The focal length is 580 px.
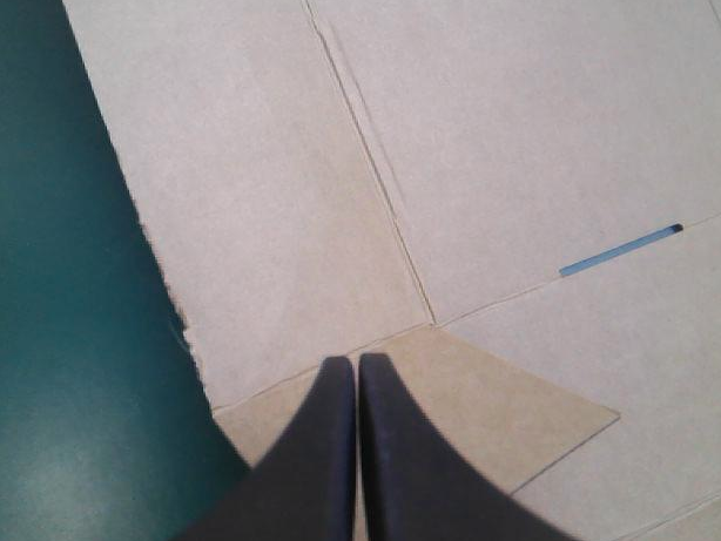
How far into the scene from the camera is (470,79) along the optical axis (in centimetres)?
26.2

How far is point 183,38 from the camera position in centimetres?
25.6

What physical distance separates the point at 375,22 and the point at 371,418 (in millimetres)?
220

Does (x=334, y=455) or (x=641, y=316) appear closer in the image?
(x=334, y=455)

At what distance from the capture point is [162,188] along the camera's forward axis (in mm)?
243

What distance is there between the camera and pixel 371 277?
242mm

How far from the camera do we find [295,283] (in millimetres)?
240

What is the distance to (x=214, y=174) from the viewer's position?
0.25 metres

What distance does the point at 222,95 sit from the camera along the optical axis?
0.828 ft

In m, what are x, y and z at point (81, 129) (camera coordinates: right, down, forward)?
(-0.120, -0.061, 0.247)

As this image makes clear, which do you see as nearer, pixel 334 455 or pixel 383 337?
pixel 334 455

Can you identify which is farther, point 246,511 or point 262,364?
point 262,364

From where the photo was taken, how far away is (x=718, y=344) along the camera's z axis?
9.75 inches

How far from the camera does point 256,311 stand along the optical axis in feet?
0.78

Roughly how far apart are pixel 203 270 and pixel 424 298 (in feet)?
0.30

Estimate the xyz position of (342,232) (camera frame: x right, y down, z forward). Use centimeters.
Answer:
(-0.8, -1.6, 24.5)

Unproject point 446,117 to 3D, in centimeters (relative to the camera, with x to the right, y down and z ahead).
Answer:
(3.9, -6.8, 25.8)

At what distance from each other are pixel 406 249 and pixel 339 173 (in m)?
0.04

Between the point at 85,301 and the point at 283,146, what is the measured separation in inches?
4.06
